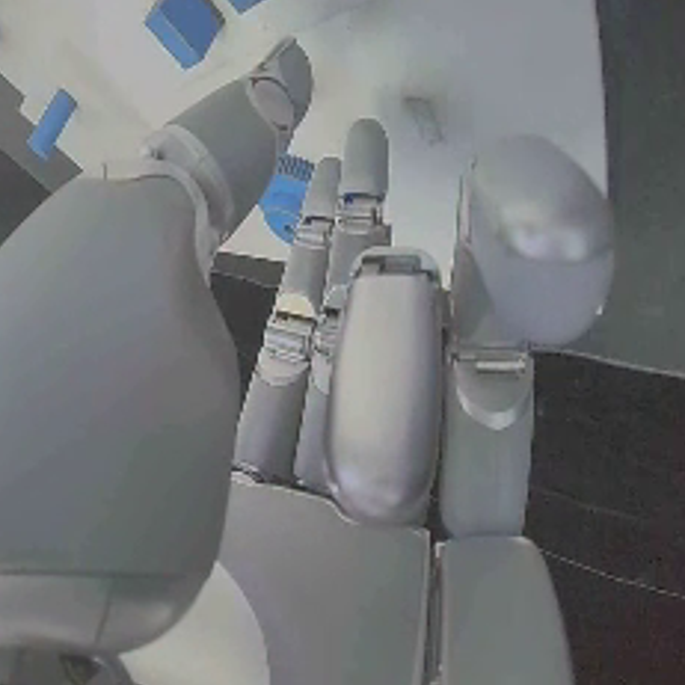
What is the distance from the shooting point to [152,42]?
0.143 metres

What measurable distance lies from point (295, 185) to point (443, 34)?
0.095m

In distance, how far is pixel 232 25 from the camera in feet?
0.389

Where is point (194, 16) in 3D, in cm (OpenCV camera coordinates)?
(-4.5, -8.6, 10.7)

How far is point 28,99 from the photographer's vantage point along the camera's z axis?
0.242 m

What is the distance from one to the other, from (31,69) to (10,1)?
70 mm

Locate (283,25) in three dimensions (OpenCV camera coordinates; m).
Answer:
(-0.015, -0.081, 0.112)

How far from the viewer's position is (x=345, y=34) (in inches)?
4.63

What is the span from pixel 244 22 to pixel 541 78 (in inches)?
3.82

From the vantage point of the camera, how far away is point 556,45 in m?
0.094

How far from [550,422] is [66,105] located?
74.8 centimetres

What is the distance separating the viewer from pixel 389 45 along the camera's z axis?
116mm

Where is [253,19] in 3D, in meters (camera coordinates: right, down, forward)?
(-0.025, -0.086, 0.114)

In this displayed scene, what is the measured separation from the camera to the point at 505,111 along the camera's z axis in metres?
0.121

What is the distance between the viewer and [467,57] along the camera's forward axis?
110 millimetres

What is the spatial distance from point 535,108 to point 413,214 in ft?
0.259

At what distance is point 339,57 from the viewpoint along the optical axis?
127 mm
